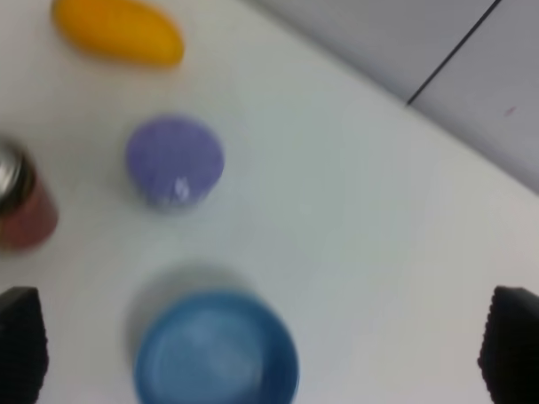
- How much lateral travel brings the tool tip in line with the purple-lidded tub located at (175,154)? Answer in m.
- Left 0.063 m
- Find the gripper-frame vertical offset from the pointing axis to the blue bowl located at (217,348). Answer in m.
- Down 0.189 m
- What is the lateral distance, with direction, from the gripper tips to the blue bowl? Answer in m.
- Left 0.030 m
